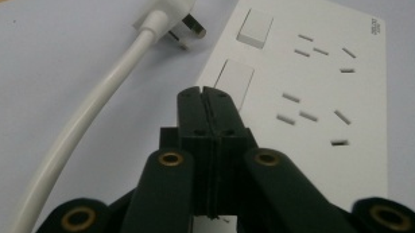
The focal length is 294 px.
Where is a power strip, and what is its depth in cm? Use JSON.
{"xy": [315, 89], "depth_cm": 13.6}
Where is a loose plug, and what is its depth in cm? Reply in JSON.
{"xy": [171, 5], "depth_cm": 14.8}
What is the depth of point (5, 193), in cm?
12.0
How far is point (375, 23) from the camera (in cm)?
17.0
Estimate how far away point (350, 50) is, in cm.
15.4
